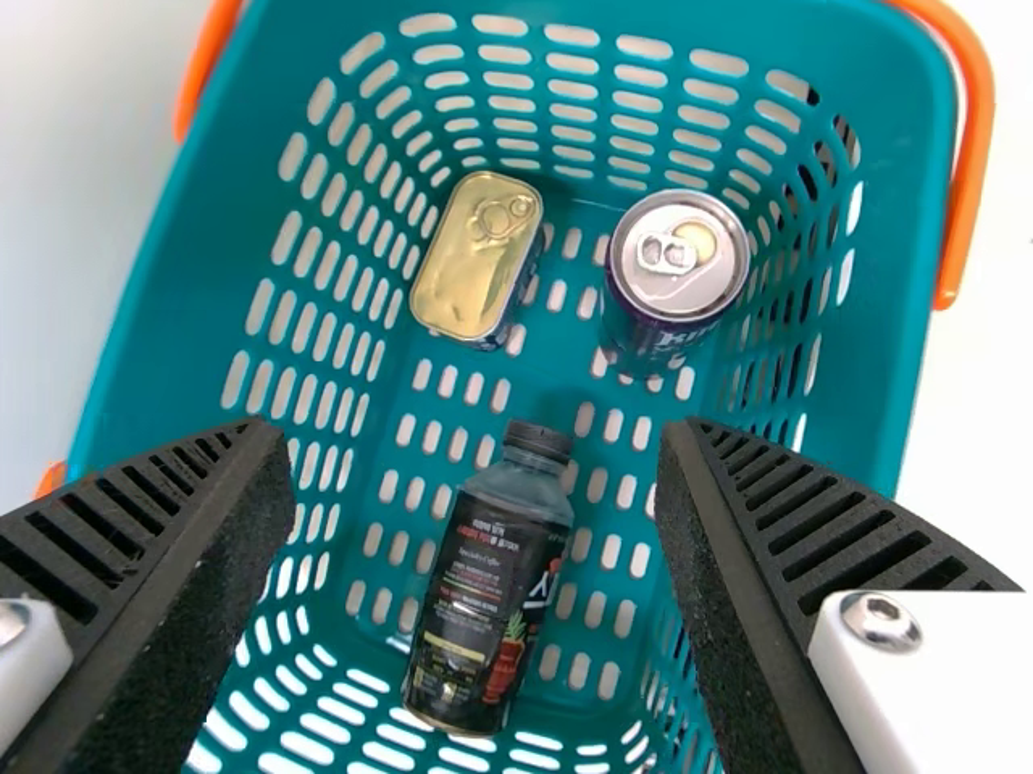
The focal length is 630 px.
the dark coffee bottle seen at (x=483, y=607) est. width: 6.0 cm
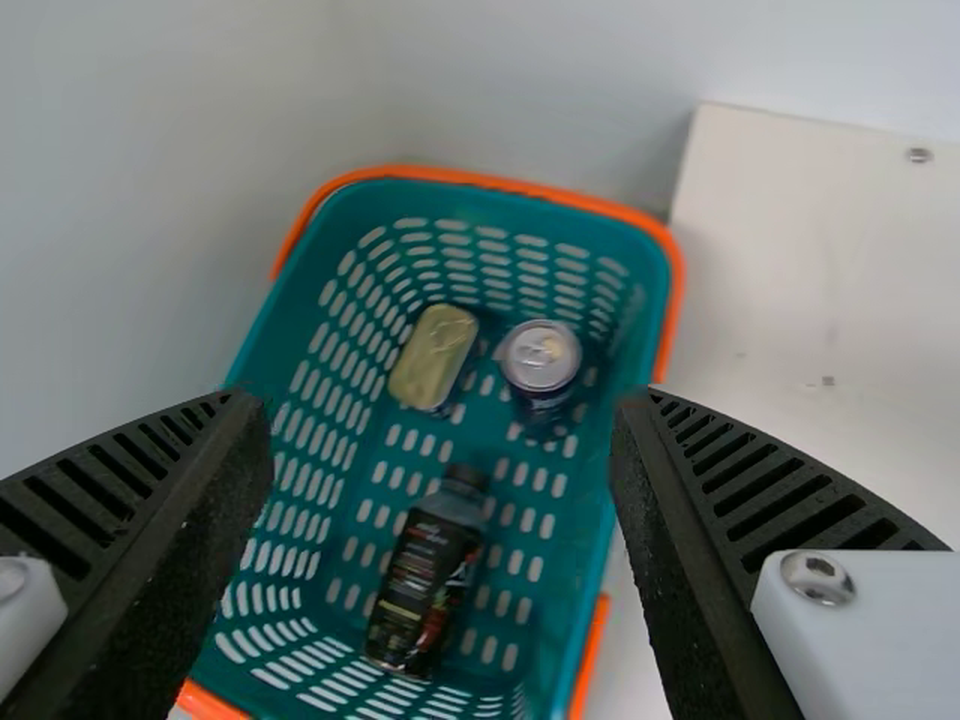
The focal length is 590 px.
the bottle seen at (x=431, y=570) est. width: 6.0 cm
